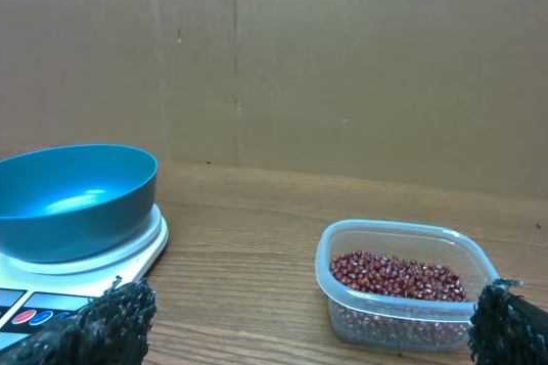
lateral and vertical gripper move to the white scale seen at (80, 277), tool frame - 8.9 inches left / 5.7 inches down
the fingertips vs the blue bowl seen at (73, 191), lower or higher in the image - lower
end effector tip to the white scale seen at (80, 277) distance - 12.5 inches
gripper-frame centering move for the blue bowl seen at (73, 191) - 11.7 inches left / 4.2 inches down
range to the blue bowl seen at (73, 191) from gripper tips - 16.7 inches
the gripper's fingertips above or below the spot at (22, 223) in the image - below
